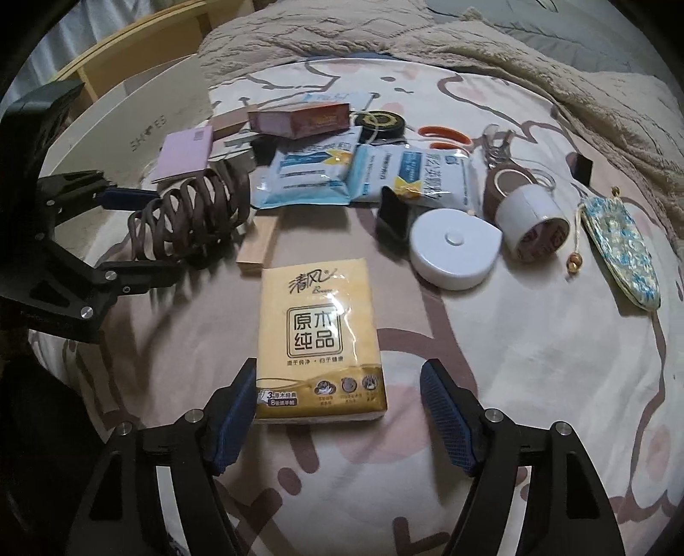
**Poking the tape roll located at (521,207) so it drifts away from the yellow tissue pack: left or right side, as the camera sees it? Return JSON.**
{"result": "left"}

**Which half of the photo should I crop off to remove the tape roll, left or right? Return JSON.**
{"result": "right"}

